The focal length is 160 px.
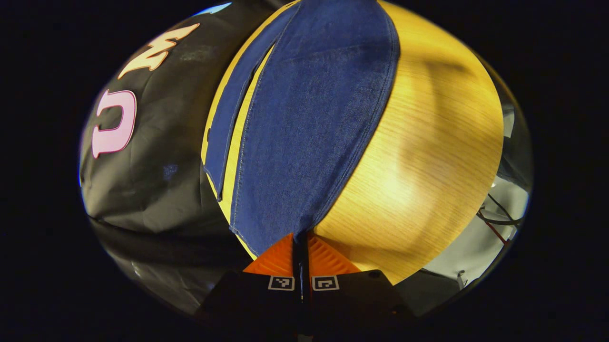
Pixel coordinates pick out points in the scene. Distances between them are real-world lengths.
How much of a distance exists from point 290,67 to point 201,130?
515mm

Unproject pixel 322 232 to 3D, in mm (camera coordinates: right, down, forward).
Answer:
(17, 60, 125)

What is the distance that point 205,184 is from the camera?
0.551 meters

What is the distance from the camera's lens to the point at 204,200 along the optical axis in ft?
1.813

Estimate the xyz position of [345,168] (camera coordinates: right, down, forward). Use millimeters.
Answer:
(30, -4, 105)

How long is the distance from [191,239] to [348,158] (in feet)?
2.200

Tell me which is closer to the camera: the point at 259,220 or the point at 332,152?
the point at 332,152

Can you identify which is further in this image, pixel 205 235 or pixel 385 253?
pixel 205 235

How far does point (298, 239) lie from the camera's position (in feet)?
0.410

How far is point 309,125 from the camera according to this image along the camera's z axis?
12.5 centimetres

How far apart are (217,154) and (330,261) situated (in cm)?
35.5

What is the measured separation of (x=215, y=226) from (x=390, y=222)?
697 millimetres

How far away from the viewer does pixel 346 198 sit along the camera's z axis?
10.7 centimetres

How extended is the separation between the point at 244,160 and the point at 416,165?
0.687 ft

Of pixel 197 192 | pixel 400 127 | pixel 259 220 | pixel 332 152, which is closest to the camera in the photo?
pixel 400 127

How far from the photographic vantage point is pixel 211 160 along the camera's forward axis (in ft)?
1.237

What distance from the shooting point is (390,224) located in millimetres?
84

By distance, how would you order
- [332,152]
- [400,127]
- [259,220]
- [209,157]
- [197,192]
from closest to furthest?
[400,127] < [332,152] < [259,220] < [209,157] < [197,192]

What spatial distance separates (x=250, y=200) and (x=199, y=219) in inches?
21.28

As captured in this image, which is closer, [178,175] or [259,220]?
[259,220]

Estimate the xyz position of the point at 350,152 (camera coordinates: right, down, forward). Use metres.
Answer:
(0.033, -0.017, 0.101)

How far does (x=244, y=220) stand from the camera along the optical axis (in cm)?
23.0

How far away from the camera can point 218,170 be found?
0.328 m
